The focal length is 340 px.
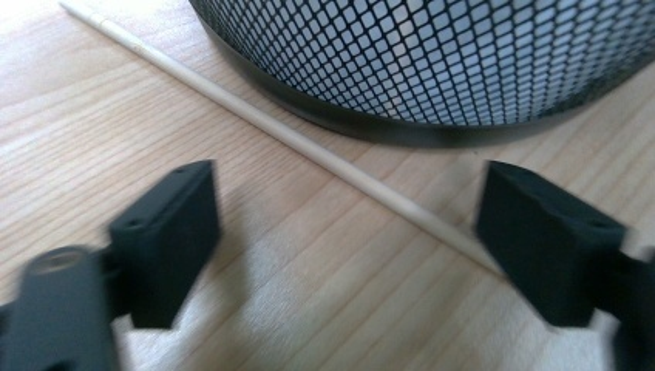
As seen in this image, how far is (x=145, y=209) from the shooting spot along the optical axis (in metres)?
0.069

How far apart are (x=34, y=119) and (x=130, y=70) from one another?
36mm

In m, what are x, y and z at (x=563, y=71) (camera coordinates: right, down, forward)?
(0.059, -0.028, 0.083)

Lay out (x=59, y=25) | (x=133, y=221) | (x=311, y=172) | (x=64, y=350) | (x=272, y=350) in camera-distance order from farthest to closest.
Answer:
(x=59, y=25)
(x=311, y=172)
(x=272, y=350)
(x=133, y=221)
(x=64, y=350)

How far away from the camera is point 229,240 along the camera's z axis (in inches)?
3.99

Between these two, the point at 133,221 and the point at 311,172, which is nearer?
the point at 133,221

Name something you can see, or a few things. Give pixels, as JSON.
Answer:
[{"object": "round black wire-mesh basket", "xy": [433, 54]}]

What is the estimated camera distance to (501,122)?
10.0 cm

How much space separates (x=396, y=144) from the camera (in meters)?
0.112

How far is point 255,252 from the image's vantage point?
0.100m

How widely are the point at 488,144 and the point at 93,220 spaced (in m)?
0.129

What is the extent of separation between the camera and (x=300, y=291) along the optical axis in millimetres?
96

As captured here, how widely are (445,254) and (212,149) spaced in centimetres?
8.2

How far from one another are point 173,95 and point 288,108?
43 mm

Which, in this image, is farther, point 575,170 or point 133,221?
point 575,170

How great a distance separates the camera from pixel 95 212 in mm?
104

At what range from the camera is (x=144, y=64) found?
127 mm

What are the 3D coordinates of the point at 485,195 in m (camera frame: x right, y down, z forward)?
(0.042, 0.003, 0.090)
